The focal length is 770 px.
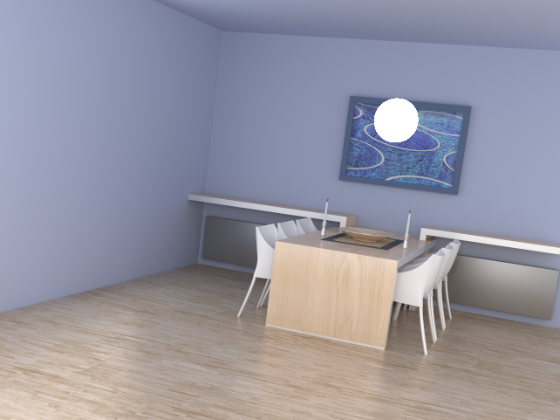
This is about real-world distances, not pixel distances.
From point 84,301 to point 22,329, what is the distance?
3.65 ft

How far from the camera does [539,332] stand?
761 cm

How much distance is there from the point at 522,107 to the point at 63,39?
4528 millimetres

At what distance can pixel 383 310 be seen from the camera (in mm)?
6099

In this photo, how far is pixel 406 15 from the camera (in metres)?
6.78

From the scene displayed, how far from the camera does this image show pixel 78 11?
623 cm

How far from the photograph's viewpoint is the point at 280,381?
4941mm

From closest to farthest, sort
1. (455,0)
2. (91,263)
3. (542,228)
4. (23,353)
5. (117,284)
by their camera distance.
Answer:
(23,353)
(455,0)
(91,263)
(117,284)
(542,228)

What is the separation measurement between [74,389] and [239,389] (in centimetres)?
100

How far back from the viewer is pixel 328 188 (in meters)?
8.62

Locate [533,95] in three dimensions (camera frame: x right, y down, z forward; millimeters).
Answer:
(2494, -1120, 7925)

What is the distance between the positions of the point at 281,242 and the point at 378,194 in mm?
2386

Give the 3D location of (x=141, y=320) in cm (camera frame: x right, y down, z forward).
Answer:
(-110, 88, 604)

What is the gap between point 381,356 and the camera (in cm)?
590

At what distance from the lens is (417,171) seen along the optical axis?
823cm

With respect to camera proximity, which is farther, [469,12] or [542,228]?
[542,228]

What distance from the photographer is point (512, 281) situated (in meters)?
7.97

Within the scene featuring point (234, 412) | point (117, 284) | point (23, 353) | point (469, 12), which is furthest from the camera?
point (117, 284)

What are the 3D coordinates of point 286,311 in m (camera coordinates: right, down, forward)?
(0.05, 0.83, 6.35)

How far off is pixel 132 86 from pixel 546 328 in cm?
468

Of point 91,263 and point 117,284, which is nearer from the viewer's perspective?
point 91,263

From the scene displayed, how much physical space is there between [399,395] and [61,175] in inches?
127

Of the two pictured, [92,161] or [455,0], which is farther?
[92,161]
